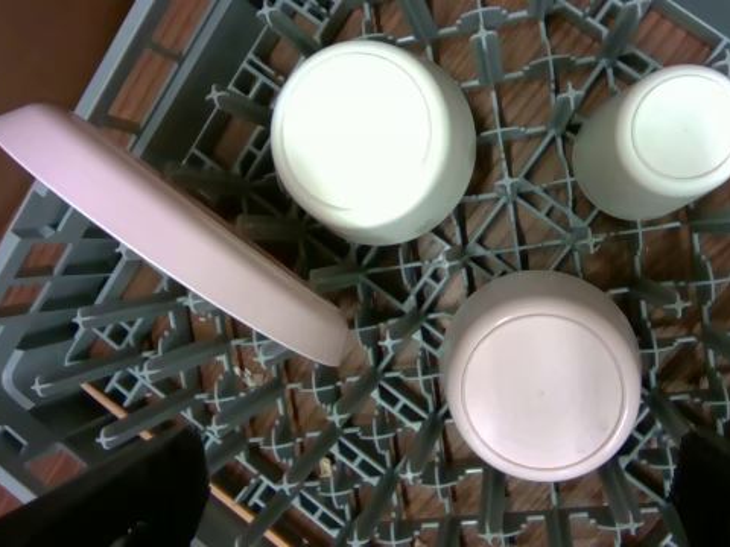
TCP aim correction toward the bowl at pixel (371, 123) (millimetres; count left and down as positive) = [37, -34]
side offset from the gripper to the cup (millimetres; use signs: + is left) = -97
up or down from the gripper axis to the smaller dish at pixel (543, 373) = down
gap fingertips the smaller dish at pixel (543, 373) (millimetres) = 159
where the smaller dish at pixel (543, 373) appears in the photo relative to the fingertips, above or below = above
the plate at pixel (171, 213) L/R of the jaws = left
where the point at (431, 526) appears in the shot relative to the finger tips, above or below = below
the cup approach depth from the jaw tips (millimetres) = 148
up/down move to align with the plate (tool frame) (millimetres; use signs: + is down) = -18
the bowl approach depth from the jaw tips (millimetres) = 195
